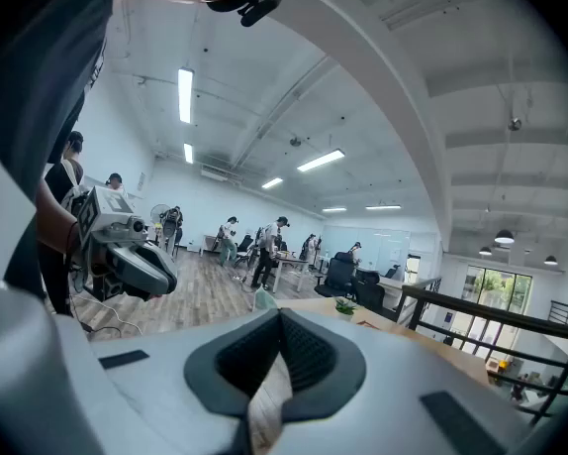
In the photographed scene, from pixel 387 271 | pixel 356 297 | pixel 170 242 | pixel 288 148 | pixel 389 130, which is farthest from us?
pixel 387 271

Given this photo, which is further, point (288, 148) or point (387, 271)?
point (387, 271)

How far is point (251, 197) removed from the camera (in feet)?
18.812

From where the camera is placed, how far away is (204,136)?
11.306ft

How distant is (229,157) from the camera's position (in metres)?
4.579

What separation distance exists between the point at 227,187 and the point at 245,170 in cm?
96.6

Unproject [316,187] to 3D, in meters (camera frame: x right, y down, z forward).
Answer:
(1.410, -1.736, 6.395)

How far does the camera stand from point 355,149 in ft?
11.197

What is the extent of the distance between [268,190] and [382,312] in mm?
5398

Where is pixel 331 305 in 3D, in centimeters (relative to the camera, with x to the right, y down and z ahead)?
(36.3, 59.3, 103.3)

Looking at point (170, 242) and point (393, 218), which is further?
point (393, 218)

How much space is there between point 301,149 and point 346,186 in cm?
274.0

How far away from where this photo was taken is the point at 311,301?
104.9 cm

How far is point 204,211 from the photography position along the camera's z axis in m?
4.986

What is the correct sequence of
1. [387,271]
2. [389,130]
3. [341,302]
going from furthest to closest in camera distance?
[387,271] > [389,130] > [341,302]

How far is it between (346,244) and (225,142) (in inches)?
227.49

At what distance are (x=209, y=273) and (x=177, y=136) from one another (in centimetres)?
388.4

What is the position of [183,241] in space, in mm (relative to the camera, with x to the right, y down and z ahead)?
(-3558, 466, 4664)

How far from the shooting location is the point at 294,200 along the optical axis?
637.4 centimetres

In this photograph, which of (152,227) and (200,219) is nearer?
(152,227)

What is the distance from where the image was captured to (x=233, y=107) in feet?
8.123

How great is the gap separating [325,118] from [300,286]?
12.830ft

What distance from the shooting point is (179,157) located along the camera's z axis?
4.215 metres
